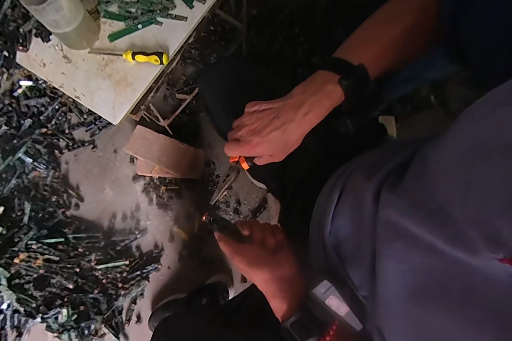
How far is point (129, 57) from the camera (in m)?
0.432
